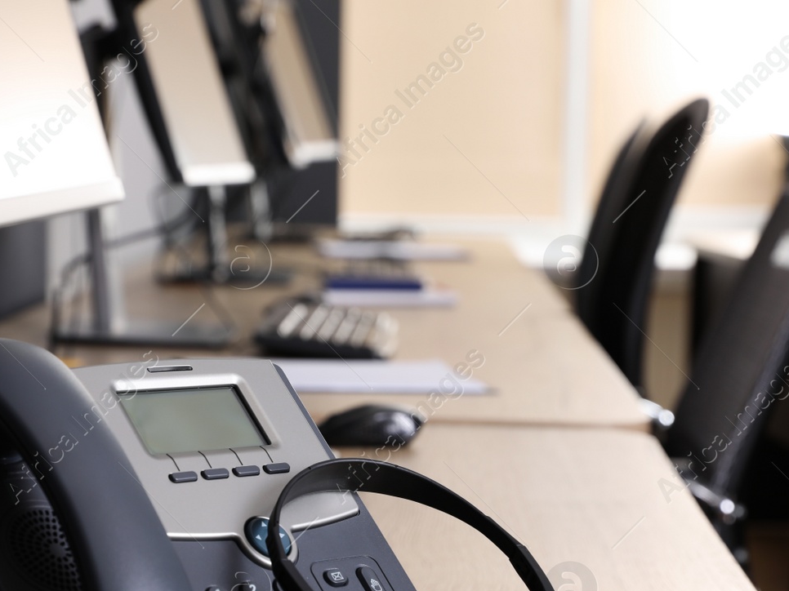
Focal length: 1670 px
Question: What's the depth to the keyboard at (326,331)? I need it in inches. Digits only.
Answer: 69.0

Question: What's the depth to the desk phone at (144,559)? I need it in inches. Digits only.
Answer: 27.4

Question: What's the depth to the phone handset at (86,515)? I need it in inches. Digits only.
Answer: 27.1

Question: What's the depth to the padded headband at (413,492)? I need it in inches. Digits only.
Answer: 31.9

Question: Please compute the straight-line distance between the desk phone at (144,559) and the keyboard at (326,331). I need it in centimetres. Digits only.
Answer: 106.8

